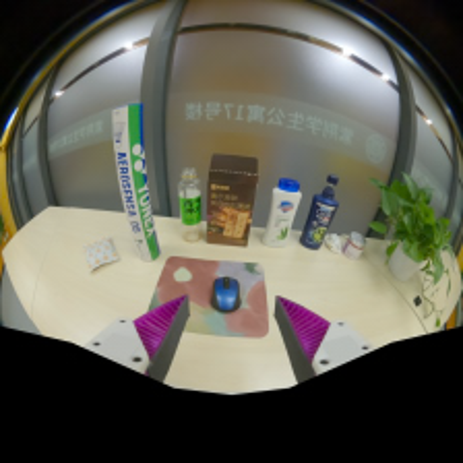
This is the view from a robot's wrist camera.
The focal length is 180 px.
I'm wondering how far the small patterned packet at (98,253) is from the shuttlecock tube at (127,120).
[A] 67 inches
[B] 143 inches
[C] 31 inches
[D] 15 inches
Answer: D
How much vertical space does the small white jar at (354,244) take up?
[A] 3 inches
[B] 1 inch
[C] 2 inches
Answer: A
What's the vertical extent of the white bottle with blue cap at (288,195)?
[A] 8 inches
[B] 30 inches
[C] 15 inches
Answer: A
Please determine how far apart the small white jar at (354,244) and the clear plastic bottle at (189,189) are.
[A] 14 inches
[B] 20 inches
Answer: B
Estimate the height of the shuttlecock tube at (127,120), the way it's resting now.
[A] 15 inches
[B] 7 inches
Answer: A
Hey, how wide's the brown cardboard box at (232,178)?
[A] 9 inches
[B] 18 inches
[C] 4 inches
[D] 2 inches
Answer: C
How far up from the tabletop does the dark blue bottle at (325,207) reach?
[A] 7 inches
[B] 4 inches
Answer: A
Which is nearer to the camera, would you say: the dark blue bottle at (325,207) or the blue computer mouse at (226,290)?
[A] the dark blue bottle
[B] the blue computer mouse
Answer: B
